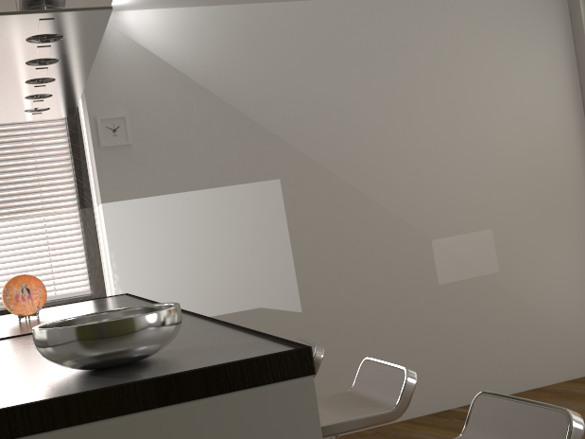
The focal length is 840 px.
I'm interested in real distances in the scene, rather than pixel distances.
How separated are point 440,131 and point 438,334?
4.41 feet

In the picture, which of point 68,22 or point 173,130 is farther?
point 173,130

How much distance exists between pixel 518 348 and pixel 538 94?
1.77m

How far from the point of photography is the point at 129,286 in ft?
16.1

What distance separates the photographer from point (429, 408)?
5.46 m

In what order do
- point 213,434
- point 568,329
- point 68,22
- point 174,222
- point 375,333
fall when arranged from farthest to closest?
point 568,329, point 375,333, point 174,222, point 68,22, point 213,434

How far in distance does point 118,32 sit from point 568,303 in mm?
3506

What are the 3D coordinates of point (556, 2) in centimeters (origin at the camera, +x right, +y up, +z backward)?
(187, 154, -591)

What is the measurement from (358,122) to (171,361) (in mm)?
3867

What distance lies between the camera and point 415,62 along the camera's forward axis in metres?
5.55

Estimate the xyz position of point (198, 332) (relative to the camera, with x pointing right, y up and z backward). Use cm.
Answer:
(-24, -29, -215)

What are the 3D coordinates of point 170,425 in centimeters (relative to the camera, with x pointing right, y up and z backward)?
(-22, -37, -151)

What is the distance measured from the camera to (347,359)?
5.30 meters

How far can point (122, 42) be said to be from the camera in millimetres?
4966

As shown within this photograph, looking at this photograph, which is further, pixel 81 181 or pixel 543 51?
pixel 543 51

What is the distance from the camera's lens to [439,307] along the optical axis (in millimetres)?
5514

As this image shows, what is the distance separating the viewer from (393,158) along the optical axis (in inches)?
215

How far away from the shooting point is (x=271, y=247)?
17.0 feet

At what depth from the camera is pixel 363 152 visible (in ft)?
17.7

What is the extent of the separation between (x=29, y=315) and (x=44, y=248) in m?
1.56

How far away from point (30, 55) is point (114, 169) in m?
2.40

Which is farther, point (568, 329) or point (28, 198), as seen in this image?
point (568, 329)

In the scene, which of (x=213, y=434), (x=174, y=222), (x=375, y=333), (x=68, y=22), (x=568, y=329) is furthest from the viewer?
(x=568, y=329)
